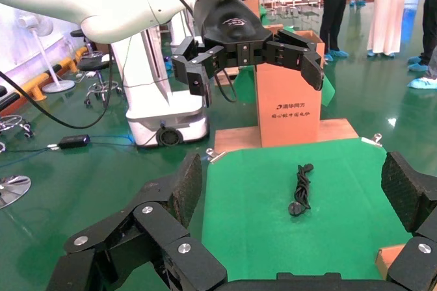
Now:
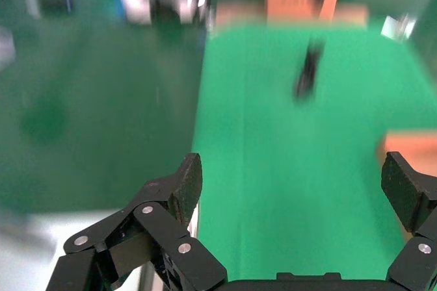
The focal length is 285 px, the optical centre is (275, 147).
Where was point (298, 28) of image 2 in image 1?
[289, 148]
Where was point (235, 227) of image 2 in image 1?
out of view
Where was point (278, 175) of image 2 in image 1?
out of view
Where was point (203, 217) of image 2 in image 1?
out of view
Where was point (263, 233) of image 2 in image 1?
out of view
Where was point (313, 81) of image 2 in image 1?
[309, 194]
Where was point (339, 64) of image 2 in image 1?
[329, 174]
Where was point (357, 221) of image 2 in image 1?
out of view
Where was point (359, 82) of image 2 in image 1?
[350, 189]
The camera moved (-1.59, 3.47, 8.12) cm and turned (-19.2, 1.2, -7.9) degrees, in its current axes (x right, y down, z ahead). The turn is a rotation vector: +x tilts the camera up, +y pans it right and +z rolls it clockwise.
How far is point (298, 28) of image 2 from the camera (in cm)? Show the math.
Same point in image 1: (289, 148)
Lens distortion: small
Corrected for the turn = (289, 148) rotated by (19.2, -1.2, 7.9) degrees = (290, 51)
Disparity in y = 51 - 28 = 23 px
Pixels from centre = 51 - 147 = -96 px
Depth = (focal length * move down - pixels from centre * move ahead) / disparity = (285 * 3.47 - (-96) * 8.12) / 23 = (988.95 - (-779.52)) / 23 = 1768.47 / 23 = 76.9 cm
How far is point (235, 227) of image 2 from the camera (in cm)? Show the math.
Same point in image 1: out of view, so can't triangulate
Depth ~ 46.6 cm
